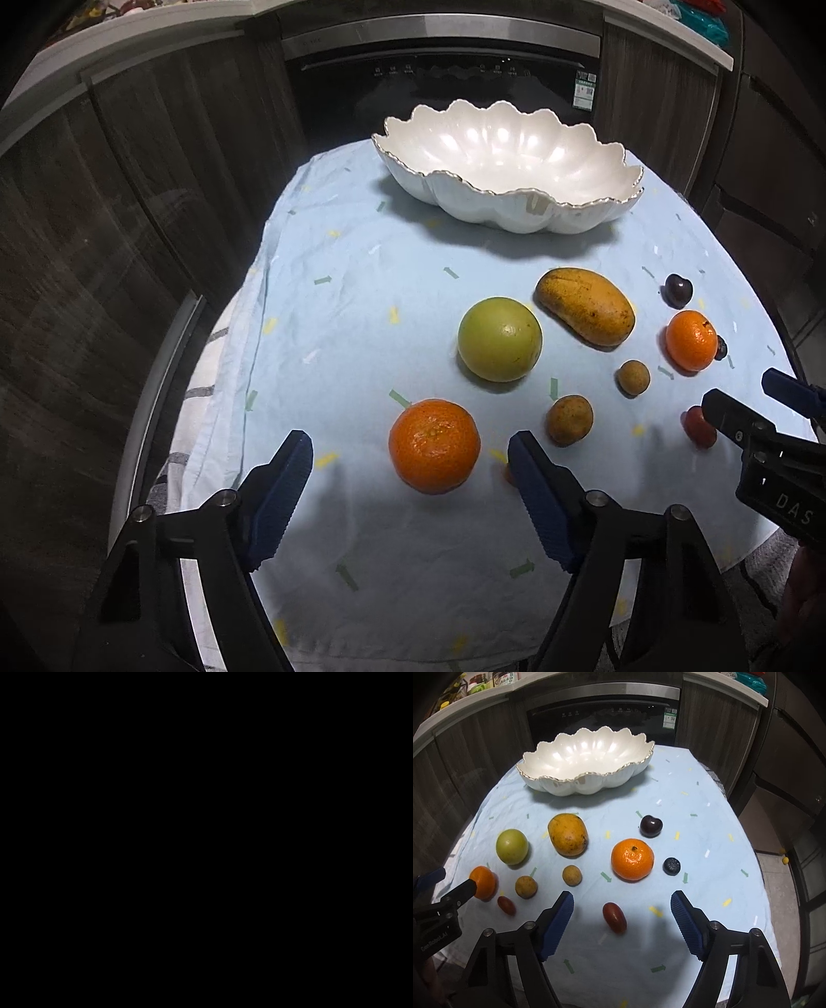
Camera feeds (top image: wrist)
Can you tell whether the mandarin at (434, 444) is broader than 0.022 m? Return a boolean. True
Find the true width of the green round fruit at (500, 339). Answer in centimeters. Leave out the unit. 4.7
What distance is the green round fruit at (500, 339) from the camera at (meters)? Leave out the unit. 0.158
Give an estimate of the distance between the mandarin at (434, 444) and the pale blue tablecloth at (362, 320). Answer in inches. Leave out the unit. 4.5
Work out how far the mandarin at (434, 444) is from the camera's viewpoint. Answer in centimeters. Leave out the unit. 13.7
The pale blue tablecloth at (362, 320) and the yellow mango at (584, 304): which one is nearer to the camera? yellow mango
